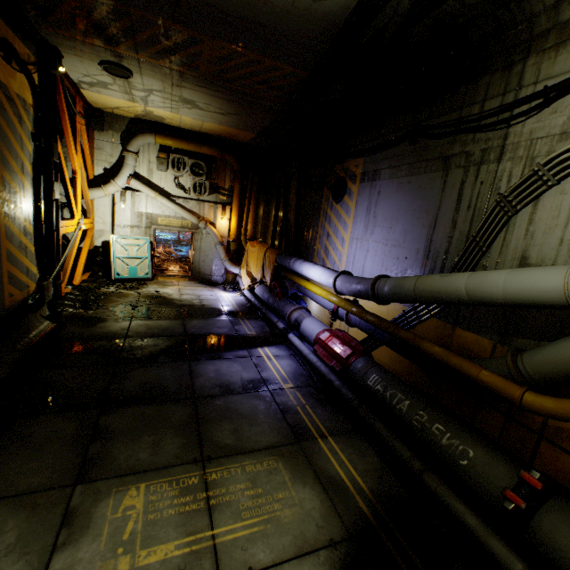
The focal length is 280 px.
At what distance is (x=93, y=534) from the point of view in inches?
117

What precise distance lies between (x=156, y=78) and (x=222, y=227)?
696 cm

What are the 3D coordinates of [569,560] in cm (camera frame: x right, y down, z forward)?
(283, 274, 284)

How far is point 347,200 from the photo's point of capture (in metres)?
8.84

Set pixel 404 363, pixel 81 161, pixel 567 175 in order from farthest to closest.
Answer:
pixel 81 161 > pixel 404 363 > pixel 567 175

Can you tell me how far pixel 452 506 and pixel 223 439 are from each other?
10.5 feet

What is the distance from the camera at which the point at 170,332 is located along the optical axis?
322 inches

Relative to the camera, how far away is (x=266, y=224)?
626 inches

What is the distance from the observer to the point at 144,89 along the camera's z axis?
30.7 feet

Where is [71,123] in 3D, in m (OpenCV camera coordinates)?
(-7.40, -5.61, 9.89)

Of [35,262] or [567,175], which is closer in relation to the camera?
[567,175]

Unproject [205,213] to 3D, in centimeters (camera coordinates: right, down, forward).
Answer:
(-400, -360, 1430)

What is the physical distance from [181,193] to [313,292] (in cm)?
941

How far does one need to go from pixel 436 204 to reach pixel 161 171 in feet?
40.2

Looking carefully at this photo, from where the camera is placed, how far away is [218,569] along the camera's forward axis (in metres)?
2.82

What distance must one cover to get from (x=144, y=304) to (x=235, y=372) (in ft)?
18.5

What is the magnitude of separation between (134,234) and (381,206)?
444 inches

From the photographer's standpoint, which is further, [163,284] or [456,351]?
[163,284]

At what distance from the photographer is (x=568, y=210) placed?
3.95 meters

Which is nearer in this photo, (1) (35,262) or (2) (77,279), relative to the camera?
(1) (35,262)

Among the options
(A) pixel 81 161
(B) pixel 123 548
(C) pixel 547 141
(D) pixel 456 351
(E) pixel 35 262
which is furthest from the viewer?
(A) pixel 81 161

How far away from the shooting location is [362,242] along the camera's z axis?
26.6 feet

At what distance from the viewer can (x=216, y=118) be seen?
36.8 ft
